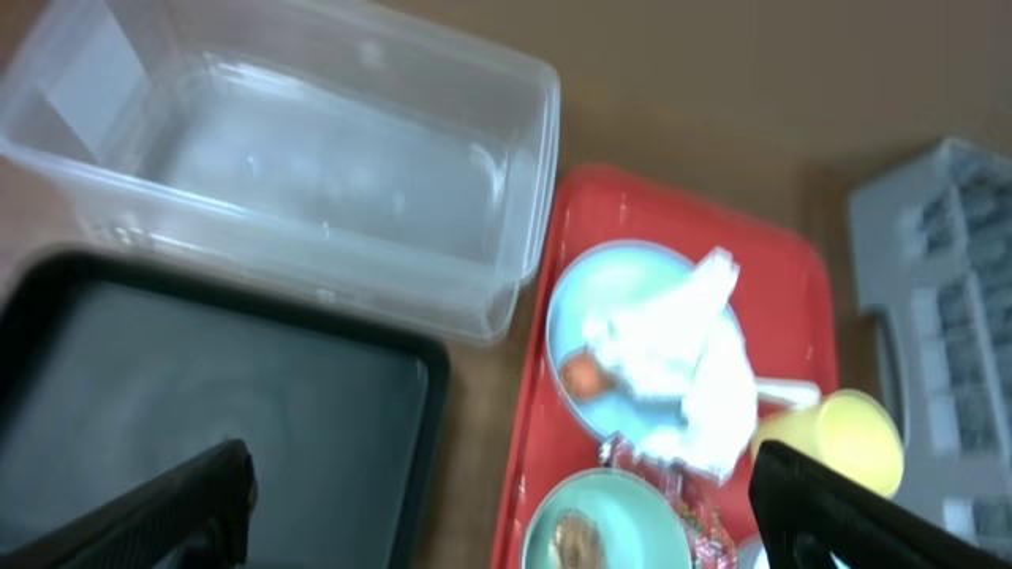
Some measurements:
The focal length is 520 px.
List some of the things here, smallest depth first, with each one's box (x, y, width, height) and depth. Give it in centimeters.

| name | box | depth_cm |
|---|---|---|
| black tray | [0, 253, 449, 314] | 32.9 |
| green bowl | [522, 468, 169, 101] | 36.0 |
| yellow cup | [751, 389, 153, 109] | 38.6 |
| white crumpled napkin | [582, 248, 175, 232] | 39.6 |
| clear plastic container | [0, 0, 560, 343] | 43.7 |
| light blue plate | [546, 240, 147, 204] | 45.3 |
| gray plastic crate | [851, 139, 161, 419] | 49.2 |
| red tray | [492, 164, 346, 405] | 50.7 |

